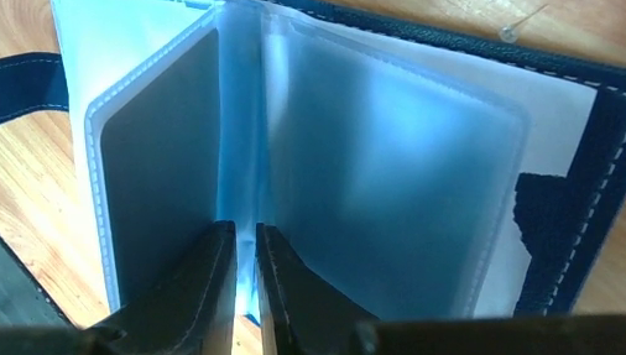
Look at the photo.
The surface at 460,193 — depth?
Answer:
approx. 104 millimetres
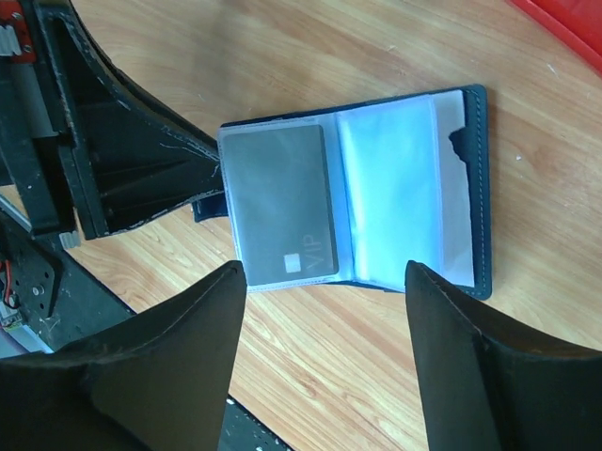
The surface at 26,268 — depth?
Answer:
approx. 411 millimetres
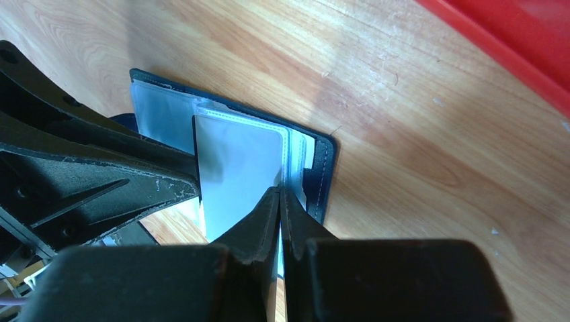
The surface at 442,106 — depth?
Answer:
approx. 94 millimetres
